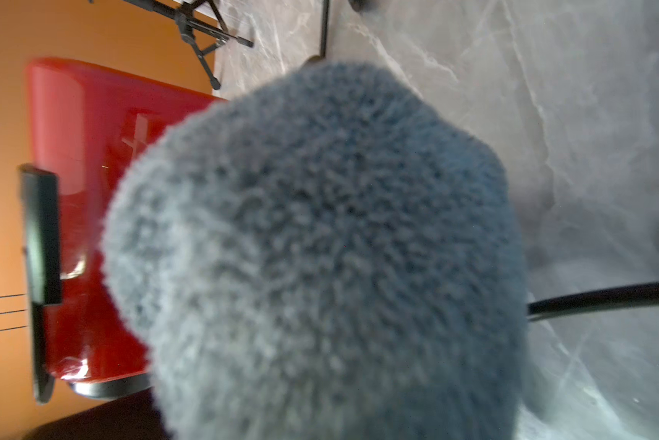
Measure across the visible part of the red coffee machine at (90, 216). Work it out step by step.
Real span ≈ 20.1 cm
Edge pixels: (43, 402), (127, 74)
Apparent span = √((127 − 43)² + (402 − 74)²) = 339 px
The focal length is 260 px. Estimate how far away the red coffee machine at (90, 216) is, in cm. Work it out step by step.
Distance from the camera = focal length × real span / apparent span = 260 × 20.1 / 339 = 15.4 cm
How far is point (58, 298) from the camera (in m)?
0.155
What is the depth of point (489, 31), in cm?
14.1
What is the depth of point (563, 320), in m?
0.116
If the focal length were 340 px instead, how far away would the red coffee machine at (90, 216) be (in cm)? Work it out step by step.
Distance from the camera = focal length × real span / apparent span = 340 × 20.1 / 339 = 20.2 cm
